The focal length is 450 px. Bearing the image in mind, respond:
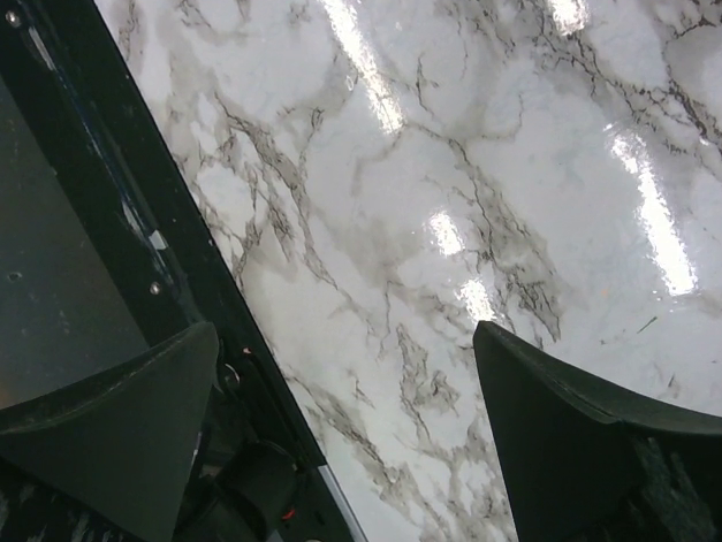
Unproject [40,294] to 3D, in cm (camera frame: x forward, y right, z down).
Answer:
(45.4, -32.5, 2.3)

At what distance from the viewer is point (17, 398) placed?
533mm

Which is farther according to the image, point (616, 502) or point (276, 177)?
point (276, 177)

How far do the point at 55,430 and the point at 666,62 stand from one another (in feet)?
0.893

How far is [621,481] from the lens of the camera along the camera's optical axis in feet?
0.212

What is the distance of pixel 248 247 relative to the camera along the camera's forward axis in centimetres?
34.1

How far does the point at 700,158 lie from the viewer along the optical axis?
22.0 cm

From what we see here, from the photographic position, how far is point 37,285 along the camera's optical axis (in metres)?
0.453

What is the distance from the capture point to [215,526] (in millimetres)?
278

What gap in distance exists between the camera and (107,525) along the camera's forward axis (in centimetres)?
8.5

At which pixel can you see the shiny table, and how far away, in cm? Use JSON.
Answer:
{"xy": [544, 132], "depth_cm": 24.3}

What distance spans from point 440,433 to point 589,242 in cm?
16.8

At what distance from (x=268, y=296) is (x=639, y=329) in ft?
0.812

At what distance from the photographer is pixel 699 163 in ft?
0.724

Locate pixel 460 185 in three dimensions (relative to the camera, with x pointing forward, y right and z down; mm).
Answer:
(268, 59, -51)

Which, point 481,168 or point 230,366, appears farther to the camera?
point 230,366

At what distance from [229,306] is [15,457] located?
0.307 metres

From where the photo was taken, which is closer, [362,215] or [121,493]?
[121,493]
